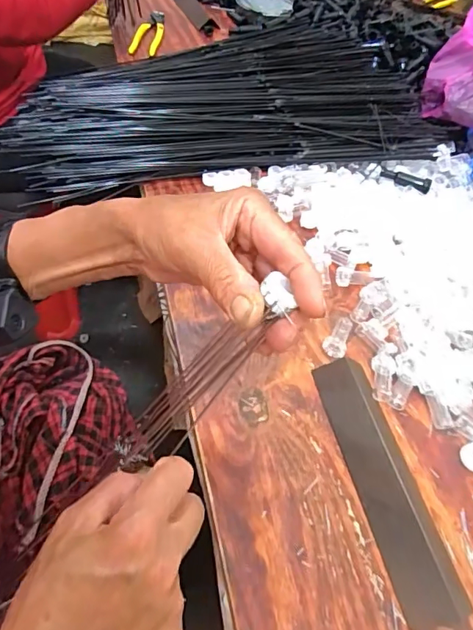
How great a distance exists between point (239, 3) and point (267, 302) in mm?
908

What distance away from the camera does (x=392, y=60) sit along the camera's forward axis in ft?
2.495

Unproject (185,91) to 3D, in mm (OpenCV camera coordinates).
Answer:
(-73, -324, 607)

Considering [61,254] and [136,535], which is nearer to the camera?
[136,535]

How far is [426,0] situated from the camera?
1084 millimetres

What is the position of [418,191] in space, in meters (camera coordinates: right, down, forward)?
(0.248, -0.175, 0.629)

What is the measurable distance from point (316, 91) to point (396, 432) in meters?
0.476

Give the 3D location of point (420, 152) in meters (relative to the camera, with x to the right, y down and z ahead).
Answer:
(0.268, -0.241, 0.658)

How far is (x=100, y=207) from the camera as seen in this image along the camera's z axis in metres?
0.296

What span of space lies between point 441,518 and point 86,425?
0.353 m

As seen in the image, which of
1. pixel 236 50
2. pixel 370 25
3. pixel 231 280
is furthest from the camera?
pixel 370 25

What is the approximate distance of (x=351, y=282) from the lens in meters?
0.553

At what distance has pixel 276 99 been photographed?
62.8 centimetres

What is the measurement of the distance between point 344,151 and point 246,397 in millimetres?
382

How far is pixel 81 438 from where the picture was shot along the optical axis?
0.538 meters

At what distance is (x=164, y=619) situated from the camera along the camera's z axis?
0.292 meters

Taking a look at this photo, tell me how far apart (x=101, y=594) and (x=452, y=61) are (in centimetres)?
81.6

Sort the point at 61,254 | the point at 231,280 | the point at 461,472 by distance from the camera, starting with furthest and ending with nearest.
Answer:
the point at 461,472
the point at 61,254
the point at 231,280

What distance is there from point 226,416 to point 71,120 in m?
0.412

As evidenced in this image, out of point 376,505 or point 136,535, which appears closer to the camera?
point 136,535

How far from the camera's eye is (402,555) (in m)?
0.417

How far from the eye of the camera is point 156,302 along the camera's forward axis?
4.215 feet

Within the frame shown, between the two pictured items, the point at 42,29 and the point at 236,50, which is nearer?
the point at 42,29
